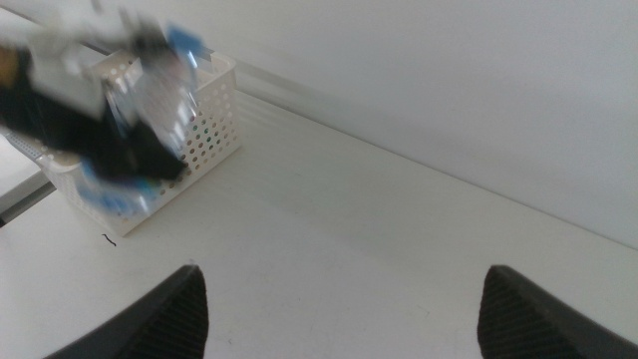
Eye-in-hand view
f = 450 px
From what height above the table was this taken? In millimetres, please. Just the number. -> 480
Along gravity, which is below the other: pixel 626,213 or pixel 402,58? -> pixel 626,213
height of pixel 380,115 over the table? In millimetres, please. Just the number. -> 46
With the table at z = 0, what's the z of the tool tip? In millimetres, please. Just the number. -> 372
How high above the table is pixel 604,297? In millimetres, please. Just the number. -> 0
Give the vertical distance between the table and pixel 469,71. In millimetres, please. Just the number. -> 171
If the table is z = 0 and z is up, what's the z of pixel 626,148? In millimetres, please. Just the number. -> 142
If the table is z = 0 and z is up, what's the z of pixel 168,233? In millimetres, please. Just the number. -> 0
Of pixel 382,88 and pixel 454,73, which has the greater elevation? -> pixel 454,73
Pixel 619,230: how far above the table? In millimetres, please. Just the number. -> 23
